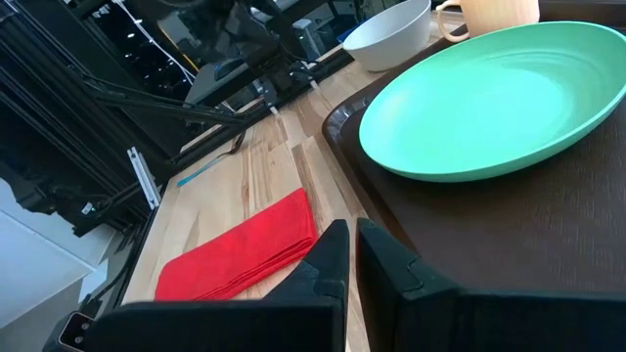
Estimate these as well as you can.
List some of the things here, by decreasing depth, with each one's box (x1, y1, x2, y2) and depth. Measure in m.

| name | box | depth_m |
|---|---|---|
| white bowl | [343, 0, 430, 71] | 0.521 |
| red cloth napkin | [155, 189, 317, 300] | 0.373 |
| green plate | [359, 22, 626, 182] | 0.339 |
| dark brown tray | [323, 1, 626, 291] | 0.228 |

